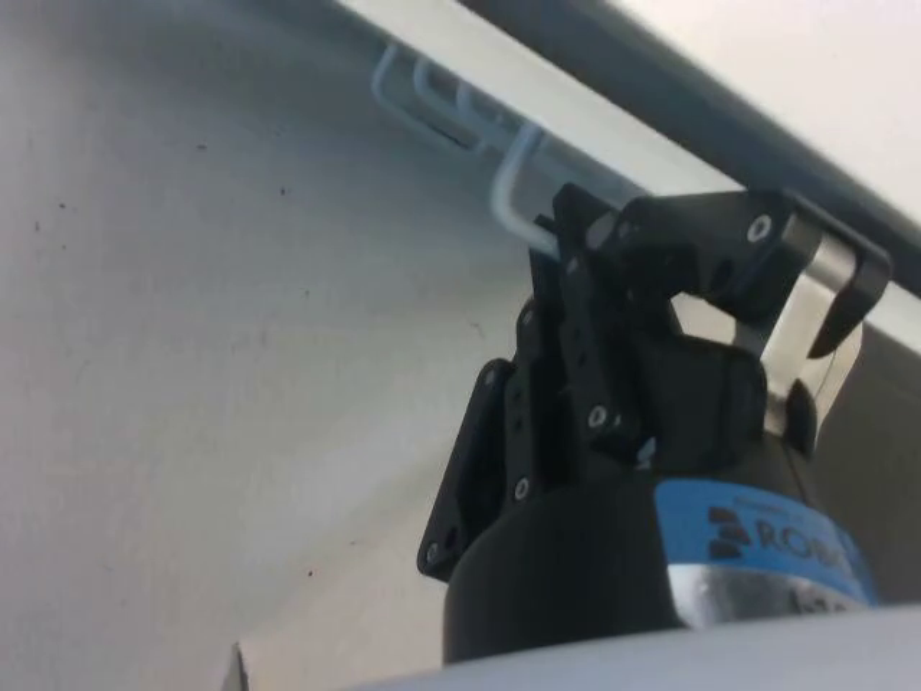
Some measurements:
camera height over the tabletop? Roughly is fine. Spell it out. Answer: Fifty centimetres.
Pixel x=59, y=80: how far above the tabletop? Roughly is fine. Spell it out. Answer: Zero centimetres.
